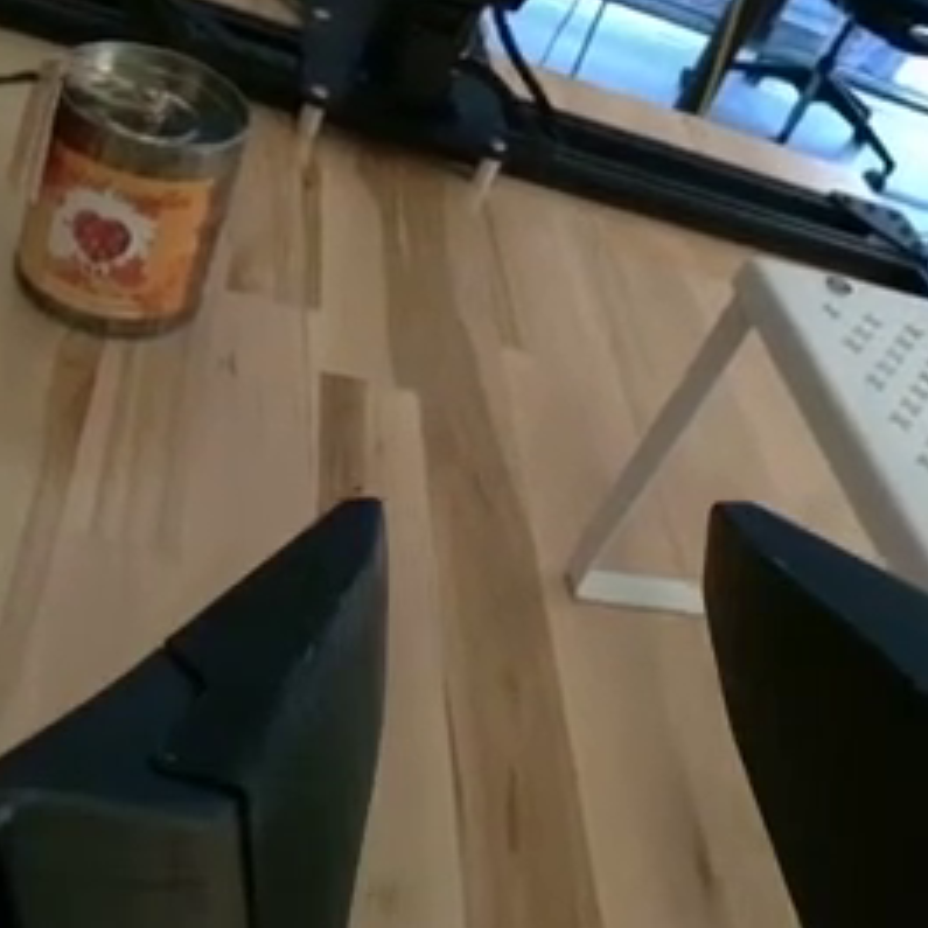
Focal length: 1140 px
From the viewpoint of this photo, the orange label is 41.8 cm away.
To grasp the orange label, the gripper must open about 6.2 cm.
